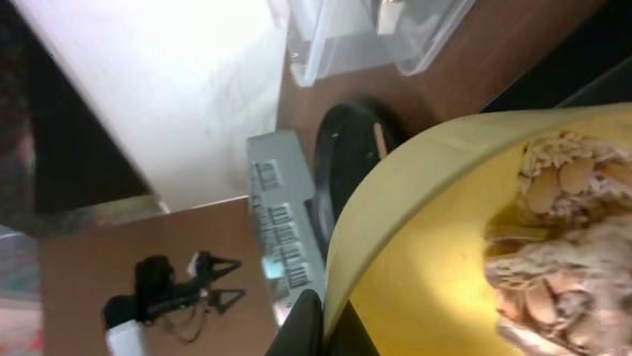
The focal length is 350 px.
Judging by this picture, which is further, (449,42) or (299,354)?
(449,42)

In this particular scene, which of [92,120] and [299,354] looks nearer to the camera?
[299,354]

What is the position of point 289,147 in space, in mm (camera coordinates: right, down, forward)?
(-53, -61, 714)

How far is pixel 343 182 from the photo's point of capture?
0.516 meters

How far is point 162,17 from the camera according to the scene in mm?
534

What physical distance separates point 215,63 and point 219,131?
0.238 m

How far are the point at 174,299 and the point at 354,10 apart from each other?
0.674 meters

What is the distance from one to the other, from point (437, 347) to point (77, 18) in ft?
1.981

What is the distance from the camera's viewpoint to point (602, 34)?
155mm

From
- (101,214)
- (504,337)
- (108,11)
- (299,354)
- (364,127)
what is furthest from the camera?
(101,214)

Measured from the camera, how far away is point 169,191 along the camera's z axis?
1.075m

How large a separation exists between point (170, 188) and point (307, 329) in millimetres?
1079

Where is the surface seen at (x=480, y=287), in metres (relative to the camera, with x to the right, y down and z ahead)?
(0.069, 0.046, 0.143)

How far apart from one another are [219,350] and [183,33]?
0.872 metres

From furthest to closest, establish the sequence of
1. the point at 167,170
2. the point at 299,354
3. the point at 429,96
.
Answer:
the point at 167,170
the point at 429,96
the point at 299,354

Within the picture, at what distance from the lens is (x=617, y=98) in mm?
155

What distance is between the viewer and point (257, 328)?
1065 mm

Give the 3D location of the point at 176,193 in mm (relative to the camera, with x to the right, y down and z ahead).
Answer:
(-432, 47, 1090)

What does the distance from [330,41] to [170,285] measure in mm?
699

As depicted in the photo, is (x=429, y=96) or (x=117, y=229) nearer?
(x=429, y=96)

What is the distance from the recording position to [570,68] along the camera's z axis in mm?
170

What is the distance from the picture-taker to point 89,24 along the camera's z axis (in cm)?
51.1

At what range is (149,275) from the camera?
2.471 ft
